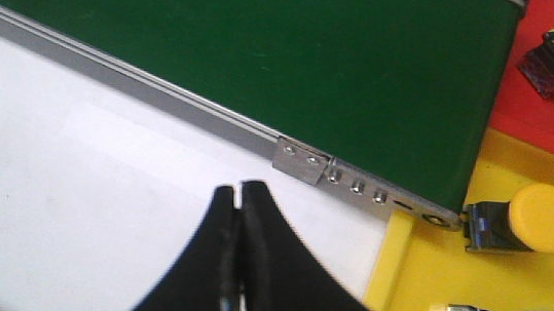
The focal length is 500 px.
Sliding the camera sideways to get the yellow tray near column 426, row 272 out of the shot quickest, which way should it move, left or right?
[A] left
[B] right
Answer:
A
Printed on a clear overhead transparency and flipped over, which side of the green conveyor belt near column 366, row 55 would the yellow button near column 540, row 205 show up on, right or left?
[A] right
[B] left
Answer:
B
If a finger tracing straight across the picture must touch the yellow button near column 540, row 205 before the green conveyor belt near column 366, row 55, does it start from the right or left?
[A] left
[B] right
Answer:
B
